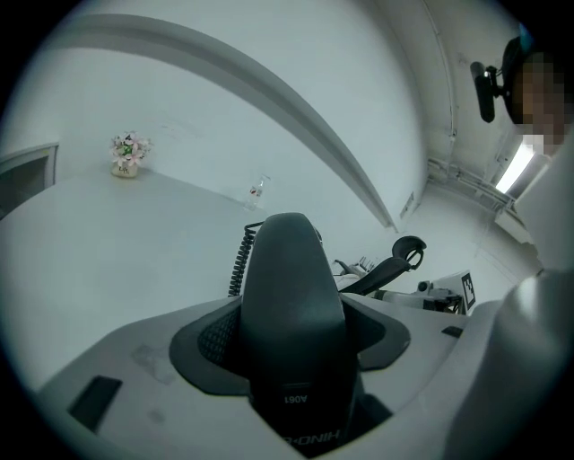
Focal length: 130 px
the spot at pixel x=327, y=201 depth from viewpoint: 124.8 centimeters
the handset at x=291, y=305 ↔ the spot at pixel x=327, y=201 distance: 127.0 centimeters
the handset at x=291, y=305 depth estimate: 7.3 centimeters
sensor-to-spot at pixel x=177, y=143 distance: 51.5 centimeters
